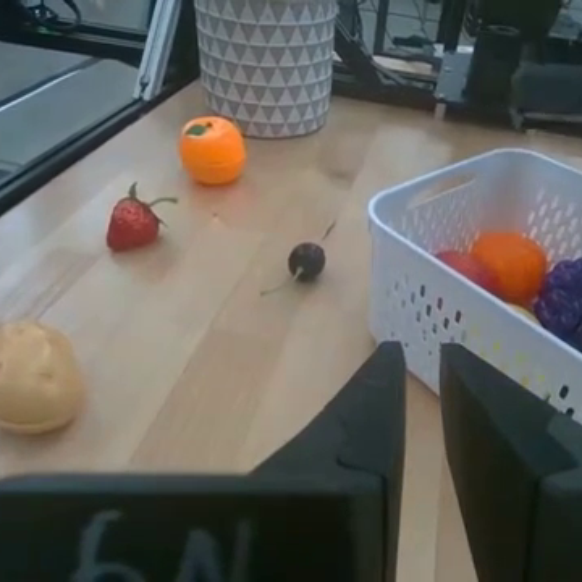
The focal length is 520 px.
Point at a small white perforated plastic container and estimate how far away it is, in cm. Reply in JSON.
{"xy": [510, 191], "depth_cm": 34.9}
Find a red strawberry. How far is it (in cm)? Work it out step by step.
Pixel: (134, 223)
Edges: (113, 208), (157, 232)
Size in the image = √((157 − 113)² + (232 − 208)²) = 50 px
Actual size ≈ 3.2 cm
Distance = focal length × actual size ÷ size in the image = 520 × 3.2 ÷ 50 = 33.3 cm
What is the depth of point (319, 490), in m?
0.034
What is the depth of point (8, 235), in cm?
36.1
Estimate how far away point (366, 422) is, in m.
0.070
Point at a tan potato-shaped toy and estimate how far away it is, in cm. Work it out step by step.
Pixel: (28, 380)
Edges: (28, 320), (28, 432)
Size in the image = 432 − 320 = 112 px
Actual size ≈ 5.2 cm
Distance = focal length × actual size ÷ size in the image = 520 × 5.2 ÷ 112 = 24.1 cm
